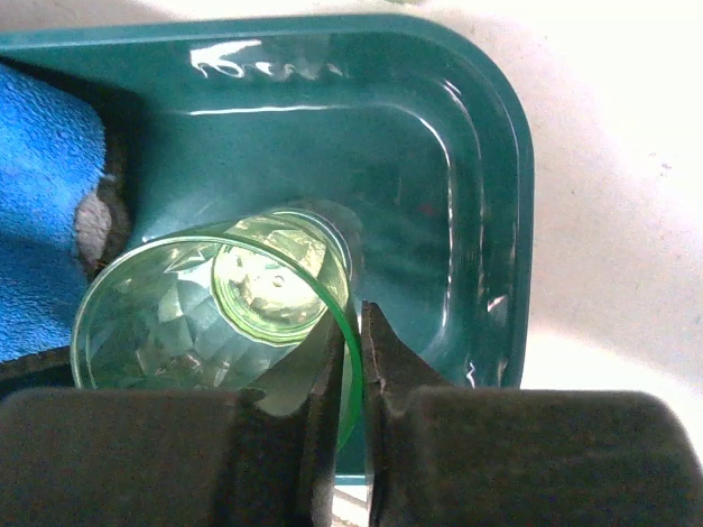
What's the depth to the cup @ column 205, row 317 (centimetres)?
16.5 centimetres
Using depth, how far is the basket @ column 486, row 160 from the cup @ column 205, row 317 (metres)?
0.118 metres
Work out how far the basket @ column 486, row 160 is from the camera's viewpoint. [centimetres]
15.9 centimetres
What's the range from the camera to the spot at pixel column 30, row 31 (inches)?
5.5 inches
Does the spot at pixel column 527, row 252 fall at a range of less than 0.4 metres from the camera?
yes
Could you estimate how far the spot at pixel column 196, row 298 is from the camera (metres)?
0.163 metres
